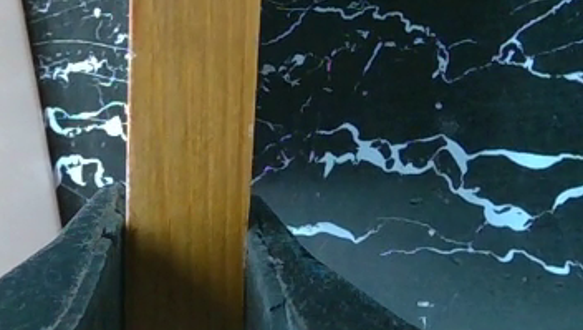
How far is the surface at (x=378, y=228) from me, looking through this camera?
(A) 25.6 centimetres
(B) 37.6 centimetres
B
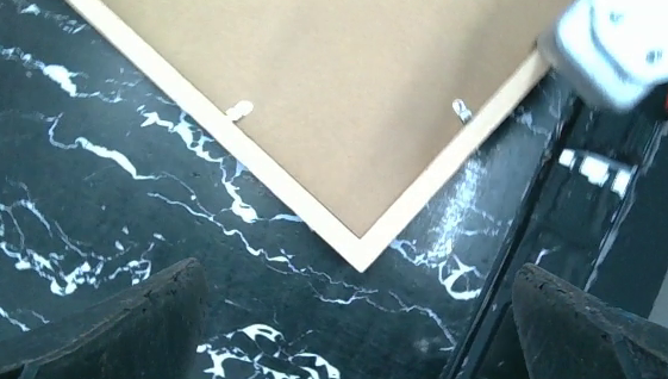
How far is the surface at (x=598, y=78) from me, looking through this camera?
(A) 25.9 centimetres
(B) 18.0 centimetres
B
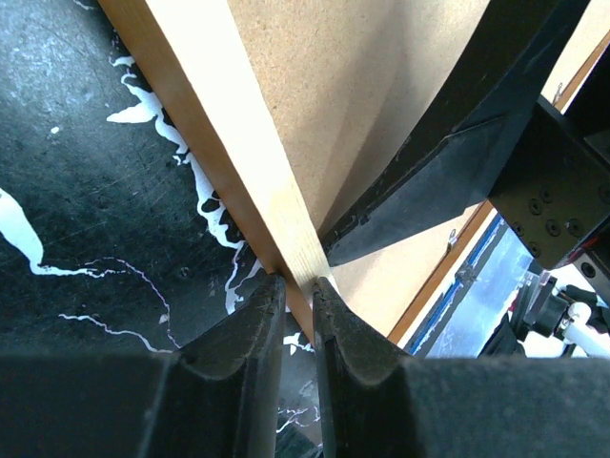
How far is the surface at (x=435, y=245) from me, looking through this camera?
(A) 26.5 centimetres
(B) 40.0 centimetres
A
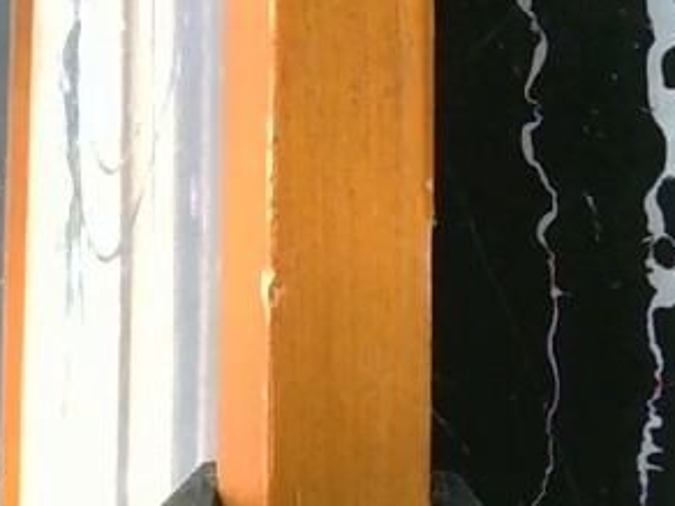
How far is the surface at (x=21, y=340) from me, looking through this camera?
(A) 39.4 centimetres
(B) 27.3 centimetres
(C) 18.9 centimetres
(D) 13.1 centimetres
A
